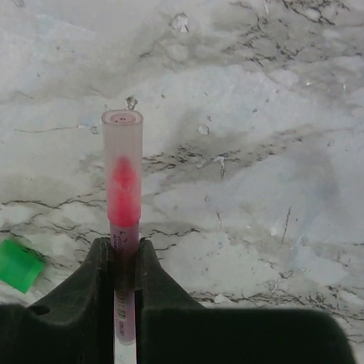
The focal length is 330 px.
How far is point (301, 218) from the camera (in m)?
0.187
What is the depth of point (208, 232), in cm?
19.8
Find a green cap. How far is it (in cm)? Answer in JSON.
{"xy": [14, 265], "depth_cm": 21.0}
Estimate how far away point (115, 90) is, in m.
0.175
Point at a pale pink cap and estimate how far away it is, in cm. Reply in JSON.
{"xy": [122, 160], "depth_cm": 10.4}
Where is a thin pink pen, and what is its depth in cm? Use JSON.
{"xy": [122, 281], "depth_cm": 13.3}
